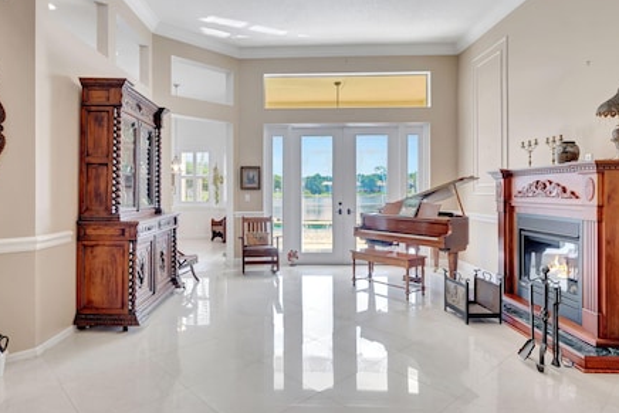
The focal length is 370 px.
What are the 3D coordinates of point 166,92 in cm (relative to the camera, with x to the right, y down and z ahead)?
(-219, -173, 548)

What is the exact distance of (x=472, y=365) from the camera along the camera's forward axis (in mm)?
3007

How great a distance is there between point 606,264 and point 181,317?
3.83 m

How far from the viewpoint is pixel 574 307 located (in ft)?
11.6

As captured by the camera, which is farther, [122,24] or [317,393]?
[122,24]

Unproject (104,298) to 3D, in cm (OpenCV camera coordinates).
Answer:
(-199, 89, 345)

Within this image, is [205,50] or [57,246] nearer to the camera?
[57,246]

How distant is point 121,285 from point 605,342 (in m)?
4.11

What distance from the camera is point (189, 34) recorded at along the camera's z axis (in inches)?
223

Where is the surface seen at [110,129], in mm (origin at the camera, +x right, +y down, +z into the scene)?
(-1964, -753, 3479)

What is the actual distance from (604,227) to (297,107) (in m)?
4.71

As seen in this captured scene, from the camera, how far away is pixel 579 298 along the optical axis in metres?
3.45

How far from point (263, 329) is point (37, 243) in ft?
6.87

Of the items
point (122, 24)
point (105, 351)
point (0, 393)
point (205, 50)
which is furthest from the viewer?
point (205, 50)

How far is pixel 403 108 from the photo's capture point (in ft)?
21.6

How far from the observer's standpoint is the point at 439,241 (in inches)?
188

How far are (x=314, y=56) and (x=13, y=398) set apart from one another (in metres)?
6.00

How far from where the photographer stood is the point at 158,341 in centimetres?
325

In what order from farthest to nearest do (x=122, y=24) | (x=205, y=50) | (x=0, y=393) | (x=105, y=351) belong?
(x=205, y=50), (x=122, y=24), (x=105, y=351), (x=0, y=393)

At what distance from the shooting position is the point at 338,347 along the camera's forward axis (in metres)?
3.25

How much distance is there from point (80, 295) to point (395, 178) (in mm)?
5084

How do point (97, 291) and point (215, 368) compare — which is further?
point (97, 291)

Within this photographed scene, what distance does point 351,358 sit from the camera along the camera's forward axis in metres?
3.04
